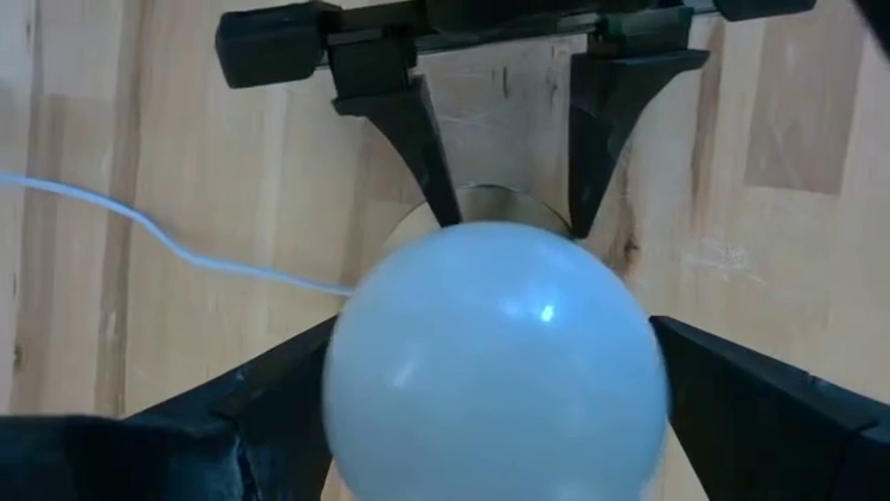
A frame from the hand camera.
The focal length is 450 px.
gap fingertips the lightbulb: 4 centimetres
